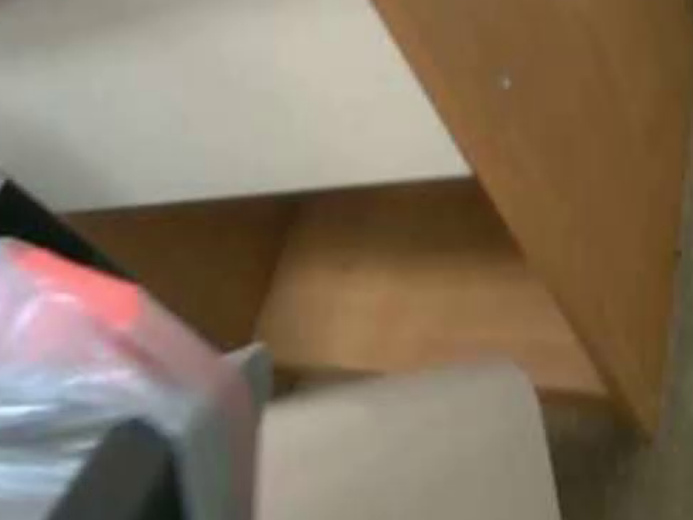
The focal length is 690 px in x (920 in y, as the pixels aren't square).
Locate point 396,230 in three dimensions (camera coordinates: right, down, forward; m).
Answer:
(0.049, -0.021, 0.646)

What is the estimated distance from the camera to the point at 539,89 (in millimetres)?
365

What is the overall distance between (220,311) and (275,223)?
0.303 ft

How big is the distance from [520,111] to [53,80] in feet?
0.792

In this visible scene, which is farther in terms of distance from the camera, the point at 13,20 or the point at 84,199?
the point at 84,199

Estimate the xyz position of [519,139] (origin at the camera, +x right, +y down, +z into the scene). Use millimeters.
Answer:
(89, -46, 346)

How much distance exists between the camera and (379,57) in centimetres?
28.6

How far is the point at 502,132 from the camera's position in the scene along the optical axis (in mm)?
332

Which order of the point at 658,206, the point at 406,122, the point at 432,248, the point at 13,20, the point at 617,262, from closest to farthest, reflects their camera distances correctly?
the point at 406,122, the point at 13,20, the point at 617,262, the point at 658,206, the point at 432,248

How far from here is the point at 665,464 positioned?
0.484 m

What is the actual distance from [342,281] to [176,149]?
283 mm

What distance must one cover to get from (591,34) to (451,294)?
0.699 feet

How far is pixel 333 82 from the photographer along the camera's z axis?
0.308 m

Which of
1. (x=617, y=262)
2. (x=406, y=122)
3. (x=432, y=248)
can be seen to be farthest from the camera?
(x=432, y=248)

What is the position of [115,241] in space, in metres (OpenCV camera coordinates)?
(-0.183, -0.011, 0.612)

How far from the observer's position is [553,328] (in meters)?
0.506

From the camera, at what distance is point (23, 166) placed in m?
0.493

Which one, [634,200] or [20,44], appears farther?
[634,200]

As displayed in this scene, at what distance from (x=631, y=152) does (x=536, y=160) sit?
0.164 m

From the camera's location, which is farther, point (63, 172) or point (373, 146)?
point (63, 172)

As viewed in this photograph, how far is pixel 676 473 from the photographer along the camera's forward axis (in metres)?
0.477

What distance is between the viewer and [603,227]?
43.7 centimetres

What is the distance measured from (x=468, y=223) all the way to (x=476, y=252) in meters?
0.027
